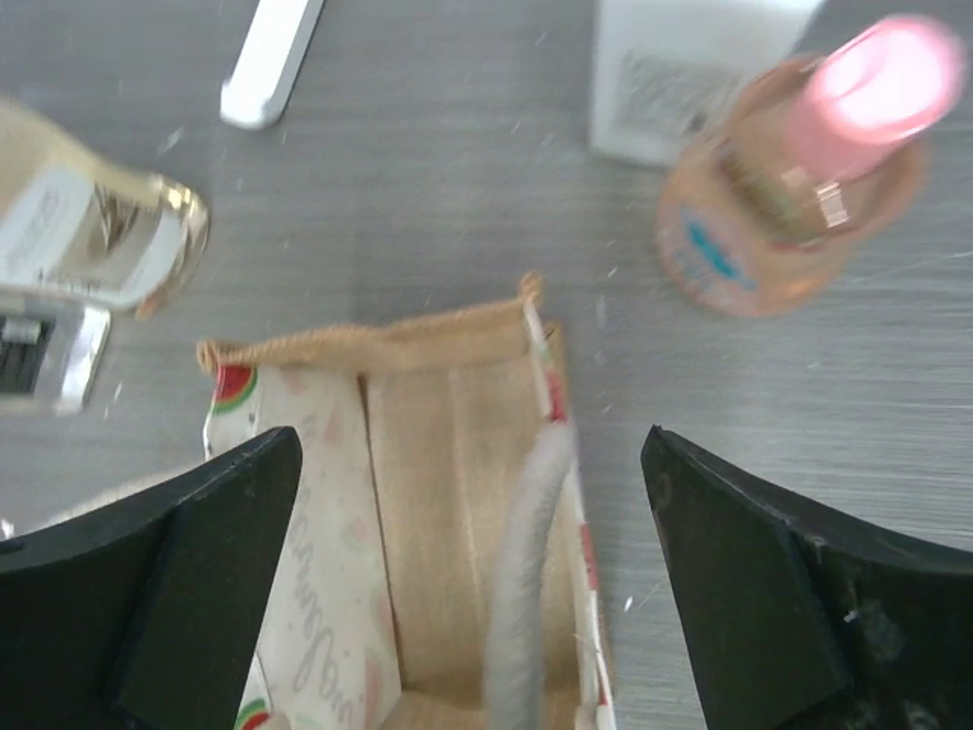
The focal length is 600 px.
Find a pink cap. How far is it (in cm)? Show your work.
Pixel: (890, 82)
Edge pixels: (841, 49), (907, 139)
Size in pixels = √((907 − 841)² + (139 − 49)²) = 112 px
Actual size ≈ 2.9 cm
Distance from the camera = focal length × actual size / size in pixels = 600 × 2.9 / 112 = 15.5 cm
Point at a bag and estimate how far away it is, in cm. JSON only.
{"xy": [417, 414], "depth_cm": 36.9}
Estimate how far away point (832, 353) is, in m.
0.332
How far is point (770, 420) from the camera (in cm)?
33.6
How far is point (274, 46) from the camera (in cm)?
37.1
